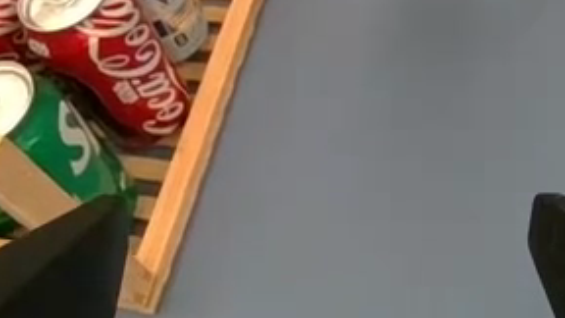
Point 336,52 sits 42.8 centimeters from the camera.
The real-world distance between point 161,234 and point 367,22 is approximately 20.2 centimeters.
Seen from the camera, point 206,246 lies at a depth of 37.3 centimeters.
